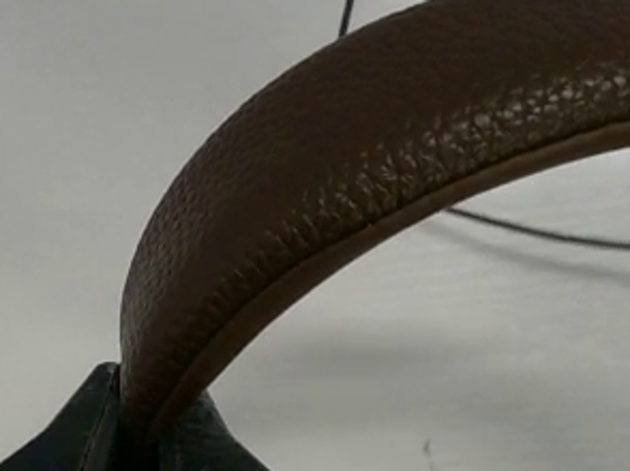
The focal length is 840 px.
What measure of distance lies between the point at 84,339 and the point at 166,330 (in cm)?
24.3

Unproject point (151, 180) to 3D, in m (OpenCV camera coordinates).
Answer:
(-0.066, -0.022, 0.334)

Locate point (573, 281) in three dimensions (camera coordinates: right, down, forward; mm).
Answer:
(93, 17, 324)

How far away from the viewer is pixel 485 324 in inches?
12.77

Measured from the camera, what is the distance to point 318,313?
0.33 meters

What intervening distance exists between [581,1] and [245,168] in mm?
42

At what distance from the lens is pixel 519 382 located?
0.32m

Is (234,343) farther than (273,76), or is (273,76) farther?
(273,76)

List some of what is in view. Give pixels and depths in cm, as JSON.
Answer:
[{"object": "brown headband", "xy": [453, 88], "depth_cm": 9.5}]

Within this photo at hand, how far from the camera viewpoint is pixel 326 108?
0.327ft

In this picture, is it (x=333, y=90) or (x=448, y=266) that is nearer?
(x=333, y=90)

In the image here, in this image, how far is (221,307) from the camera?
98 millimetres

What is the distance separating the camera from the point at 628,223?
0.33 meters

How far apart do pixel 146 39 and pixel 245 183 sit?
256 millimetres

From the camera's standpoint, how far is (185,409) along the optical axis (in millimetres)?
107

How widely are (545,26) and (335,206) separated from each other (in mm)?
30

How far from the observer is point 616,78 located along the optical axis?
0.09m
